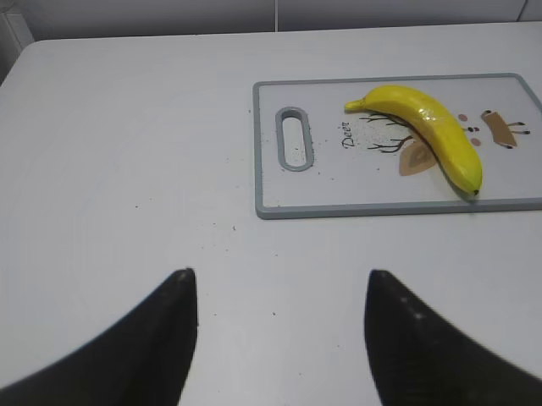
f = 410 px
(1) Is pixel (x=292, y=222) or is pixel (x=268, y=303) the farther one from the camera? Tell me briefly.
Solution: The farther one is pixel (x=292, y=222).
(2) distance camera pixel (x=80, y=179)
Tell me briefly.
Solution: 18.2 inches.
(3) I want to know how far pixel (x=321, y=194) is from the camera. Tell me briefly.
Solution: I'd estimate 17.2 inches.
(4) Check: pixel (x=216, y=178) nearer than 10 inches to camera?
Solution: nope
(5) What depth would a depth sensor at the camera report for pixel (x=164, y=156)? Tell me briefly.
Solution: 19.0 inches from the camera.
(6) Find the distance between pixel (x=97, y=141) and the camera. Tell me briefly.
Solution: Pixel (x=97, y=141) sits about 19.7 inches away.
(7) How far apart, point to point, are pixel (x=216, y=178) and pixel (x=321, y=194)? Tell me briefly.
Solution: I get 4.6 inches.
